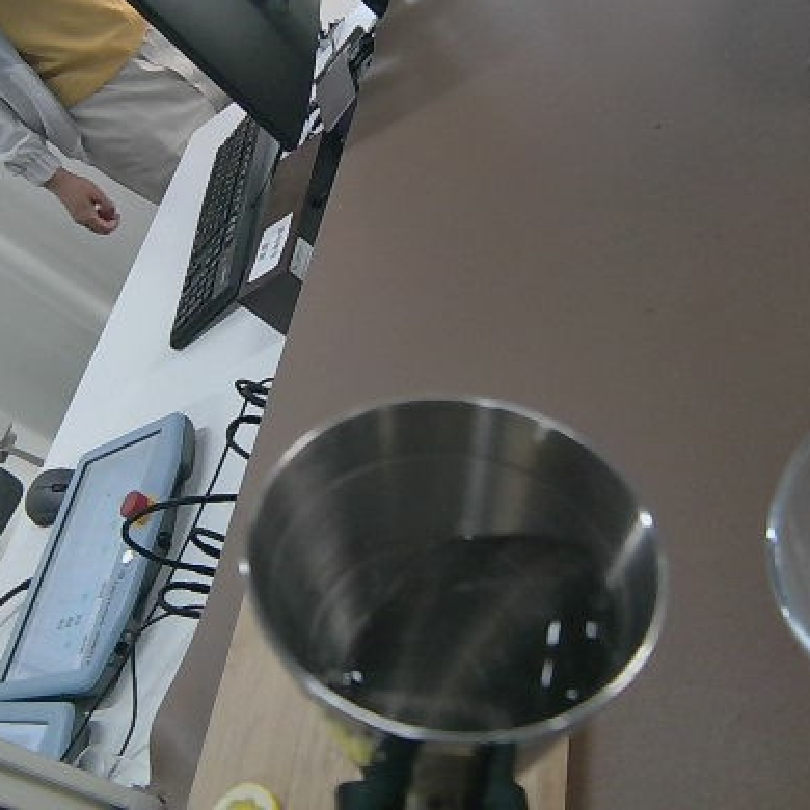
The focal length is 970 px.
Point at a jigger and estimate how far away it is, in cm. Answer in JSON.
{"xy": [453, 570], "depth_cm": 19.1}
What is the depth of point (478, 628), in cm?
18.6
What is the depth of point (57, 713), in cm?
86.1
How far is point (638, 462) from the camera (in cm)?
45.2
